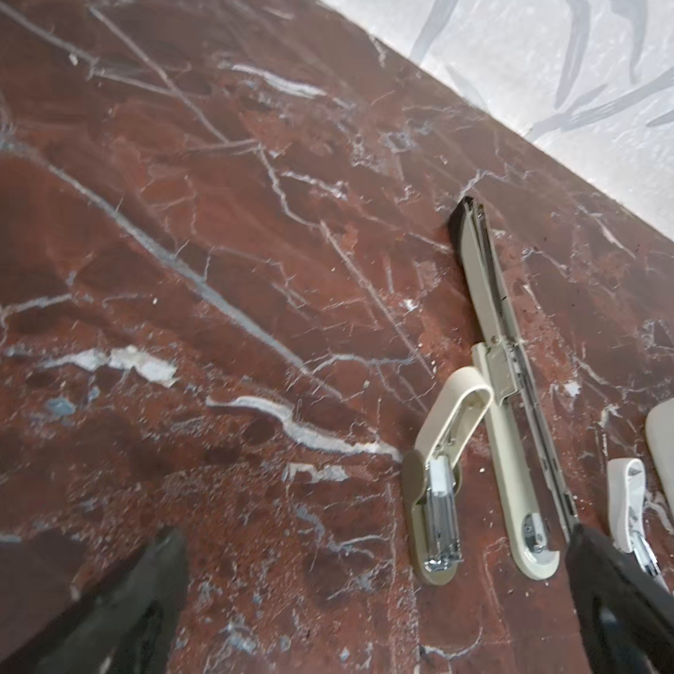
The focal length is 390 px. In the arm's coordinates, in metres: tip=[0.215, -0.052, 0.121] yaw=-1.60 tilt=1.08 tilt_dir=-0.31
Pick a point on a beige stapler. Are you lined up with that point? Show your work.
Beige stapler: pixel (441, 480)
Spot straight below the gripper: (257, 567)
Gap right in the picture ≈ 0.093 m
Gap up in the picture ≈ 0.040 m
Picture right, in the arm's axes = (cos(yaw), sin(yaw)) = (cos(-1.60), sin(-1.60)) = (-0.029, -1.000)
Picture up, in the arm's axes = (-sin(yaw), cos(yaw)) = (1.000, -0.029)
Move = gap right * picture right + gap up * picture up = 0.093 * (-0.029, -1.000) + 0.040 * (1.000, -0.029) = (0.037, -0.094) m
Target = tip + move = (0.215, -0.052) + (0.037, -0.094) = (0.252, -0.146) m
Length of the move = sqrt(0.037^2 + (-0.094)^2) = 0.101 m
Lined up (within 0.02 m)? 0.101 >= 0.02, so no
